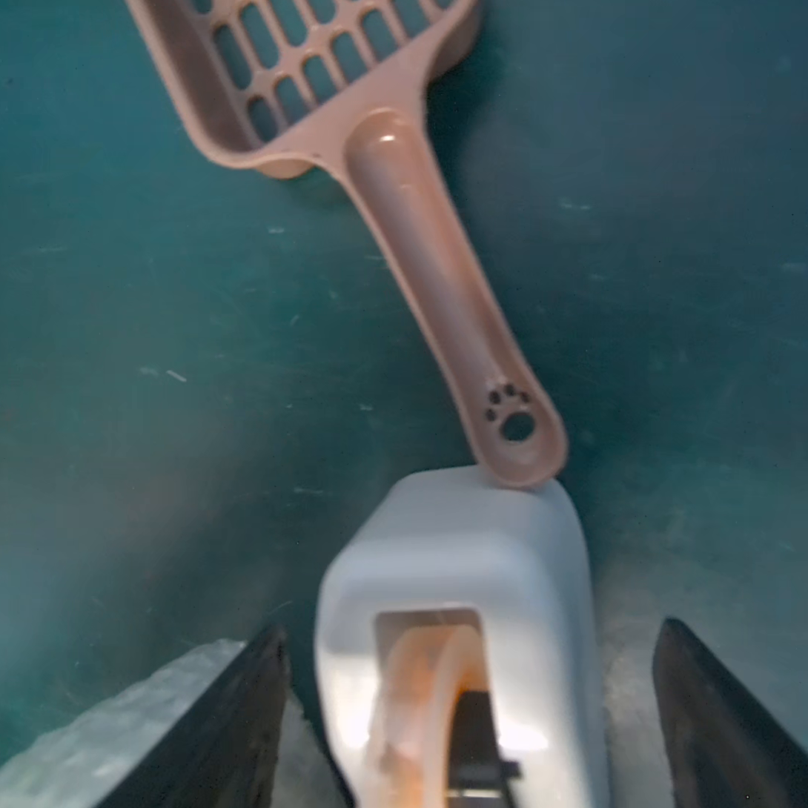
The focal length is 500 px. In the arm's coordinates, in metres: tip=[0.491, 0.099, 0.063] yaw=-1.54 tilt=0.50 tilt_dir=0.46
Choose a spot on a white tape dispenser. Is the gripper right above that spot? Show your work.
White tape dispenser: pixel (462, 559)
Going straight down, the gripper lands at: (461, 668)
Error right in the picture ≈ 0.001 m
Error up in the picture ≈ 0.019 m
Picture right, in the arm's axes = (cos(yaw), sin(yaw)) = (cos(-1.54), sin(-1.54)) = (0.031, -1.000)
Picture up, in the arm's axes = (-sin(yaw), cos(yaw)) = (1.000, 0.031)
Move = error right × picture right + error up × picture up = 0.001 × (0.031, -1.000) + 0.019 × (1.000, 0.031) = (0.019, 0.000) m
New position = tip + move = (0.491, 0.099) + (0.019, 0.000) = (0.510, 0.099) m
Length of the move = √(0.019² + 0.000²) = 0.019 m
Lined up (within 0.02 m)? 0.019 < 0.02, so yes
